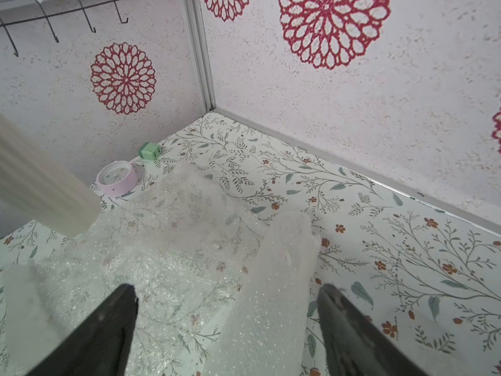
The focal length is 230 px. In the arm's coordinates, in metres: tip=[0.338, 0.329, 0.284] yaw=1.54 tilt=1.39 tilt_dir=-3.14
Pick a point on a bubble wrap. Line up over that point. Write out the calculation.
Bubble wrap: at (184, 243)
Going straight down, the gripper lands: below the picture
Offset right in the picture: about -0.122 m
Offset up in the picture: about 0.213 m
Picture right, in the arm's axes = (cos(yaw), sin(yaw)) = (cos(1.54), sin(1.54)) = (0.031, 1.000)
Picture up, in the arm's axes = (-sin(yaw), cos(yaw)) = (-1.000, 0.031)
Move = offset right * picture right + offset up * picture up = -0.122 * (0.031, 1.000) + 0.213 * (-1.000, 0.031) = (-0.217, -0.115) m
Goal = tip + move = (0.338, 0.329) + (-0.217, -0.115) = (0.121, 0.214) m
Length of the move = sqrt((-0.217)^2 + (-0.115)^2) = 0.246 m
Lined up before moving (within 0.02 m)? 0.246 >= 0.02, so no
